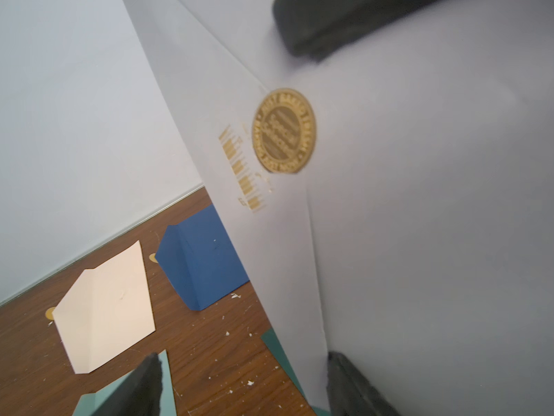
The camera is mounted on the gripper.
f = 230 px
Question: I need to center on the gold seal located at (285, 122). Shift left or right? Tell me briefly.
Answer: For the gold seal located at (285, 122), it's right.

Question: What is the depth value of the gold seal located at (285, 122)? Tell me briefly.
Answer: Approximately 7.1 centimetres.

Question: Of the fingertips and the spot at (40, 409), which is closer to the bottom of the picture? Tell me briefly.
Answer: The spot at (40, 409) is closer to the bottom edge than the fingertips.

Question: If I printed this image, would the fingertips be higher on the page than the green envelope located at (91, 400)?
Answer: Yes.

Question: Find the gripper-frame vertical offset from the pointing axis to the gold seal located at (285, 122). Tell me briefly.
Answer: Go 8.2 centimetres up.

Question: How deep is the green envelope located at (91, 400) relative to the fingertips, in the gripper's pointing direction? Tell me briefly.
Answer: Approx. 12.1 centimetres.

